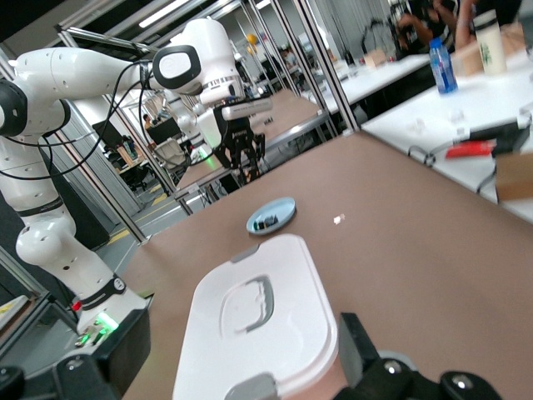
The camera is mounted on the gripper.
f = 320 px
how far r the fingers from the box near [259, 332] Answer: From the end effector fingertips to the box near [259, 332] it is 30.0 centimeters.
